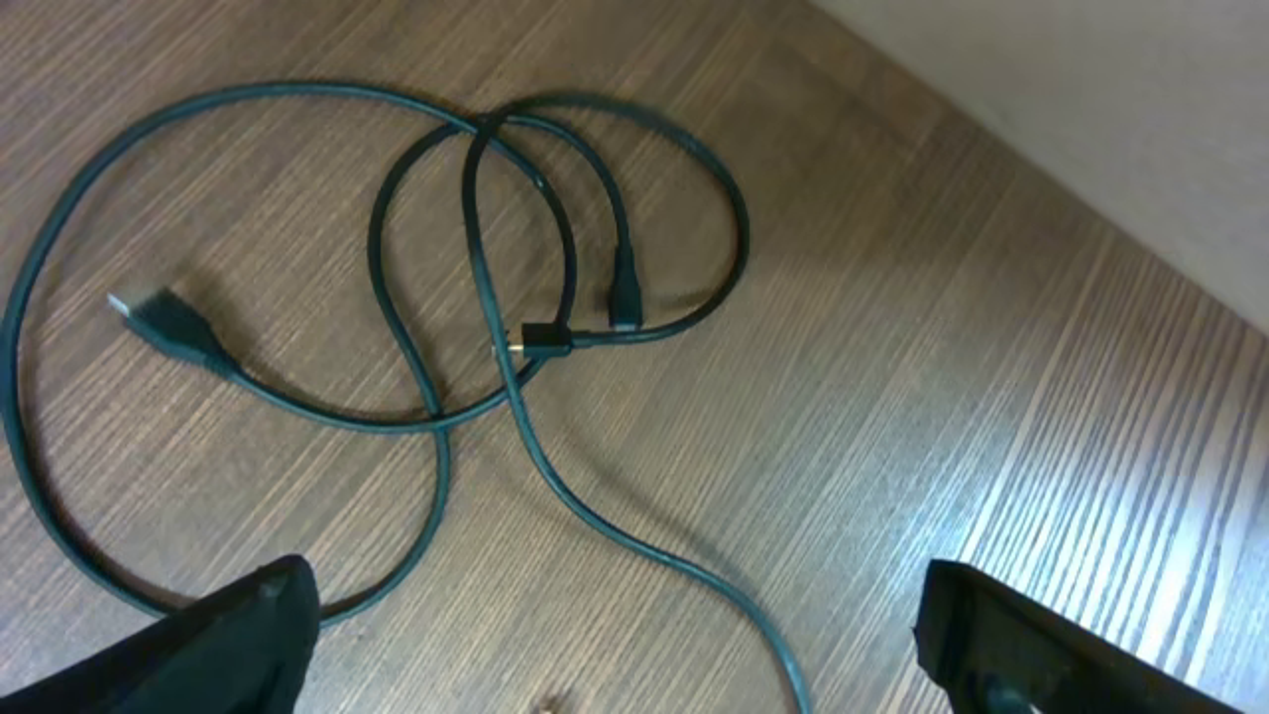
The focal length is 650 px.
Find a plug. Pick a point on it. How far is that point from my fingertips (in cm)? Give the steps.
Where the fingertips would meet: at (626, 591), depth: about 9.5 cm
Plug: at (161, 316), depth: about 26.6 cm
Forward = object depth - fingertip depth = 26.6 - 9.5 = 17.1 cm
Right of the fingertips: about -19.4 cm
Down from the fingertips: about -5.1 cm
Distance = sqrt(forward^2 + right^2 + down^2) = sqrt(17.1^2 + (-19.4)^2 + (-5.1)^2) = 26.4 cm
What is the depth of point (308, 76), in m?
0.300
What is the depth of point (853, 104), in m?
0.350
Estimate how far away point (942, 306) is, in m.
0.339
